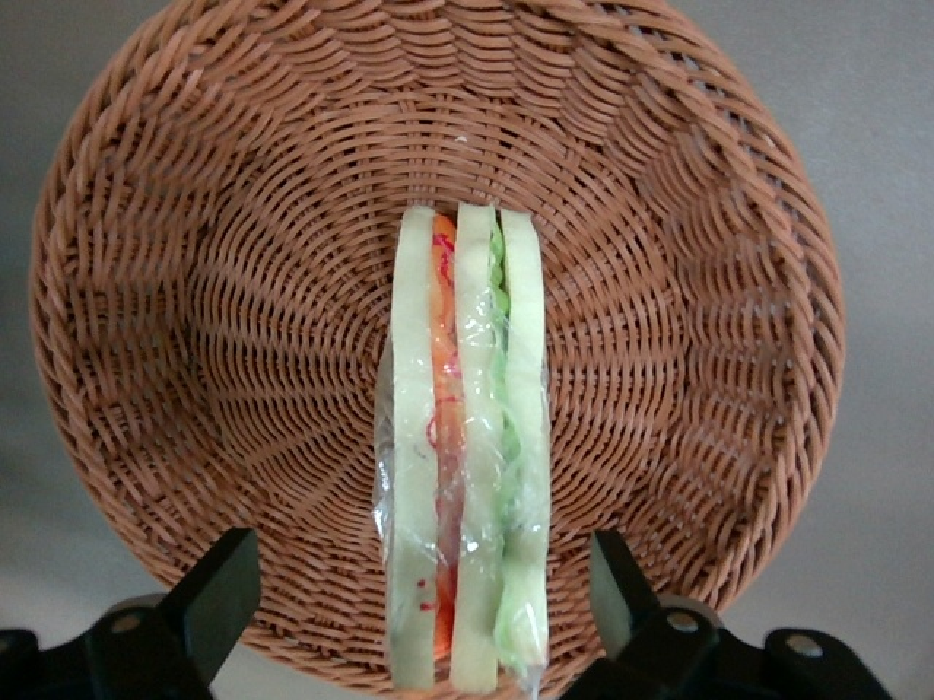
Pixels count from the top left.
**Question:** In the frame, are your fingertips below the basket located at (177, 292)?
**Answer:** yes

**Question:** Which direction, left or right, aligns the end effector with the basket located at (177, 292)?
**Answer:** left

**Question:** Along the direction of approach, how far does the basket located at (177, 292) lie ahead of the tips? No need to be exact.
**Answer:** 10 cm

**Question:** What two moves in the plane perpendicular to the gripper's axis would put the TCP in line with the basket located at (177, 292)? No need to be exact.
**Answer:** left by 12 cm and up by 7 cm

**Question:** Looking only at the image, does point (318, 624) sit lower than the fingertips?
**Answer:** yes

